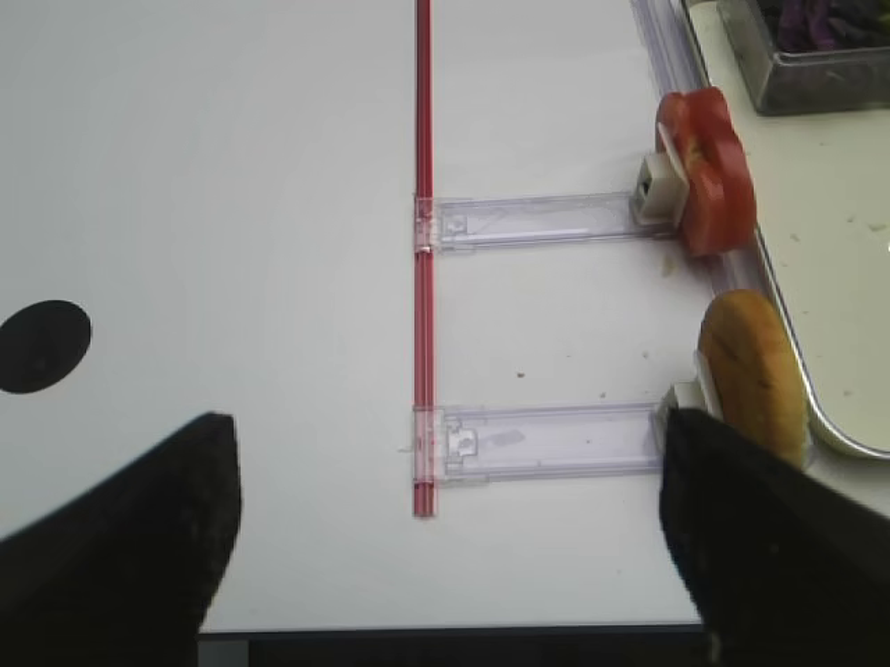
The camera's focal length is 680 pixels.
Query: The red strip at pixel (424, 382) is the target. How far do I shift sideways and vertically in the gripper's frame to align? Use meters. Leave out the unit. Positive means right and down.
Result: -0.010, 0.103
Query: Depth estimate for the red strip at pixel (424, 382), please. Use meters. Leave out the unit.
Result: 0.363
